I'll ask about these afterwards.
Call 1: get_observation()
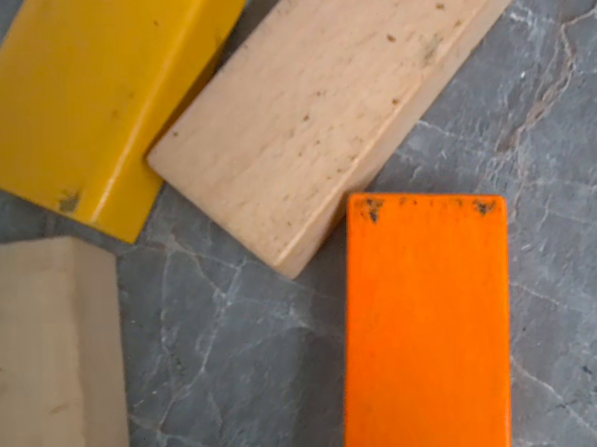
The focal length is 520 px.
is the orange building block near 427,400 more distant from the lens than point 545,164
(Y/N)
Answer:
N
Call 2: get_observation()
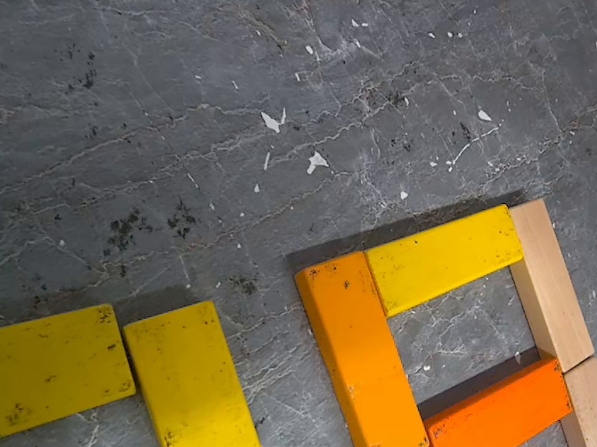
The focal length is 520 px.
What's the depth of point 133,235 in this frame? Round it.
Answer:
21 centimetres, roughly.
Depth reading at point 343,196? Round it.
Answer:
That's 25 centimetres.
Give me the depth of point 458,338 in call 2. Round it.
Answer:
The camera is 25 centimetres from point 458,338 in call 2.
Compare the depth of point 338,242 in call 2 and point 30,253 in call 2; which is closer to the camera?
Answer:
Point 30,253 in call 2 is nearer.
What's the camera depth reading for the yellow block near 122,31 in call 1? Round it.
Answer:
Depth: 11 centimetres.
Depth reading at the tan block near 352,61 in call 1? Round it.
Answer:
Maybe 10 centimetres.
